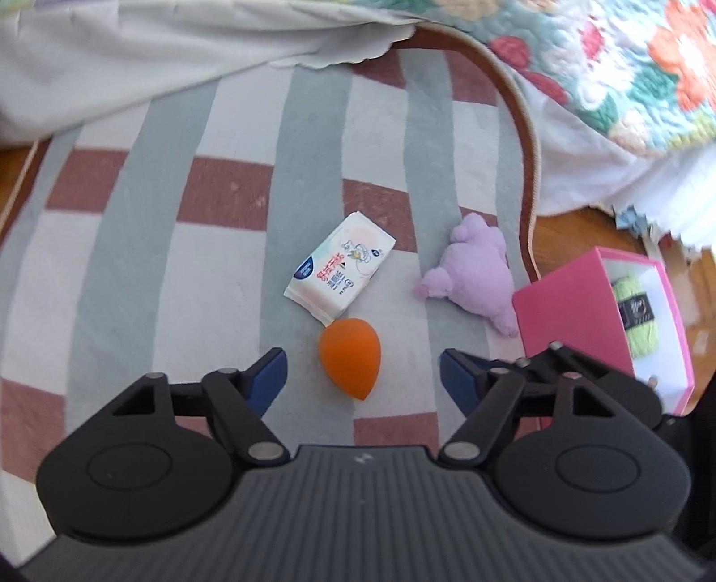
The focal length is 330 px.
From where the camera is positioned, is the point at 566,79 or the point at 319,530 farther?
the point at 566,79

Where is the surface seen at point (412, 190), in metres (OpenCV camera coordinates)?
(0.051, -0.086, 0.325)

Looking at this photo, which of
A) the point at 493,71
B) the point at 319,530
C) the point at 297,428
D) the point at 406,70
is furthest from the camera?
the point at 406,70

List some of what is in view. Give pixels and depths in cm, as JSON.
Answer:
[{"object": "striped rug", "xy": [179, 278], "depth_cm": 20.5}, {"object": "purple plush toy", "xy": [477, 273], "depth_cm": 26.4}, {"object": "pink box", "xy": [582, 314], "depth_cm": 23.8}, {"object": "white tissue pack", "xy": [339, 273], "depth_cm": 23.0}, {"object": "orange egg-shaped sponge", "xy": [351, 363], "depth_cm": 19.9}]

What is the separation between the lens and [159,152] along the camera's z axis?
233 millimetres

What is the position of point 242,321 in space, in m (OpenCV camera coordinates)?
(-0.080, 0.030, 0.211)

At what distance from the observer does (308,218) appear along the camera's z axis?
0.27 m

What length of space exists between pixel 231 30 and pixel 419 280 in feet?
0.95

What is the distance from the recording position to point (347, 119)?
0.32 meters

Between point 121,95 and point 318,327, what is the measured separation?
27.6 cm

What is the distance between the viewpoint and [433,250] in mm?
303

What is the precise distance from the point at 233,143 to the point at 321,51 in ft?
0.46

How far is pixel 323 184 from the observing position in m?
0.28

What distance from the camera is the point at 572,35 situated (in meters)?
0.20

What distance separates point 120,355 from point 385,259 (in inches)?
8.43

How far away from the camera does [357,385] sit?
20.2cm

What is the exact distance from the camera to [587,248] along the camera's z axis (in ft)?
1.49

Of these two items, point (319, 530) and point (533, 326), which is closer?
point (319, 530)
